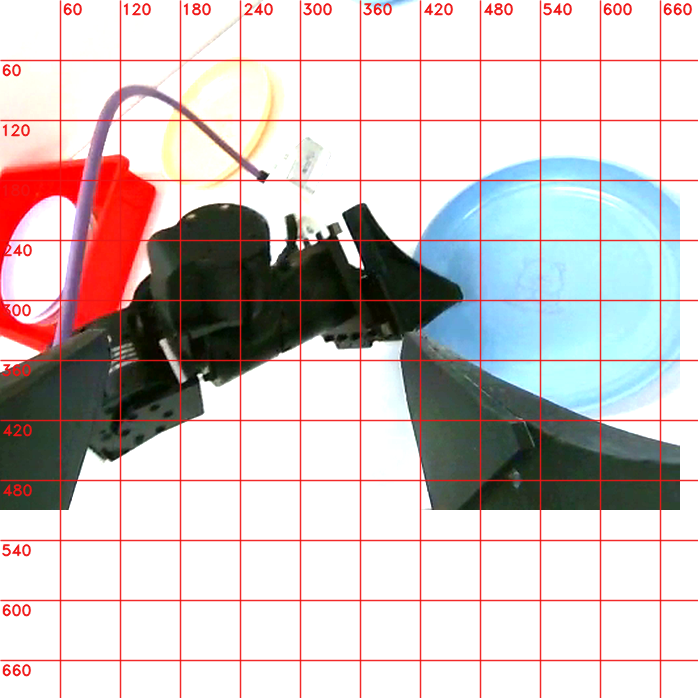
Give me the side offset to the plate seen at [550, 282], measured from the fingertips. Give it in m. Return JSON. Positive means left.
{"left_m": -0.217}
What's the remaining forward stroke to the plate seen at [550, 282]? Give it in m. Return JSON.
{"estimate_m": 0.168}
